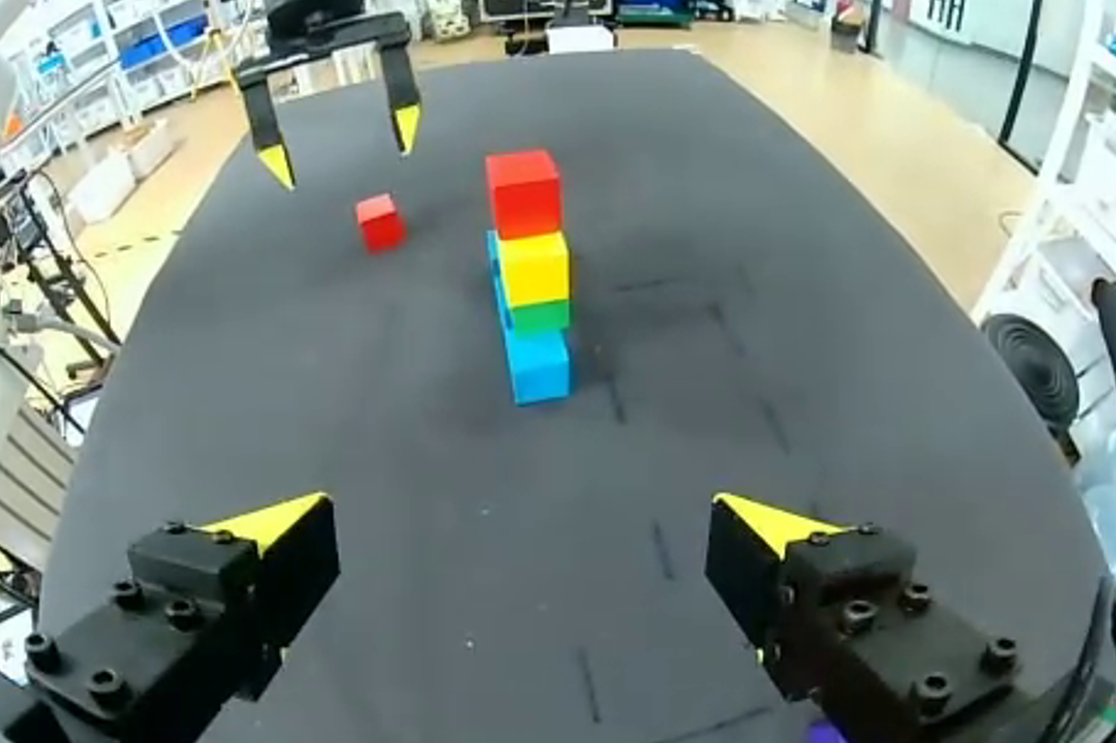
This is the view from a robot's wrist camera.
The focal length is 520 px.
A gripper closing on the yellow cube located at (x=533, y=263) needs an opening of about 0.03m.
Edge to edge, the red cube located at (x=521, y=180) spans 0.03m.
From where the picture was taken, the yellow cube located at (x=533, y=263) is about 0.23m away.
